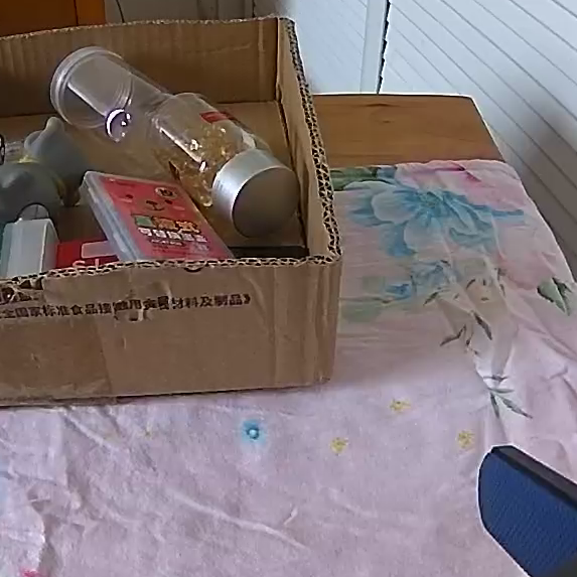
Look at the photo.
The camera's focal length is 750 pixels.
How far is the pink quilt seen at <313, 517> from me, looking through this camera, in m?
It's about 0.290 m away.

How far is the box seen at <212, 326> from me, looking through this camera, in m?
It's about 0.303 m away.

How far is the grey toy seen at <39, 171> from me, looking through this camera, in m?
It's about 0.366 m away.

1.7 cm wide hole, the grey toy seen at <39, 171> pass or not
no

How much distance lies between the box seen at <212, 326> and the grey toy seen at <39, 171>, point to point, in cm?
Estimated: 13.1 cm.

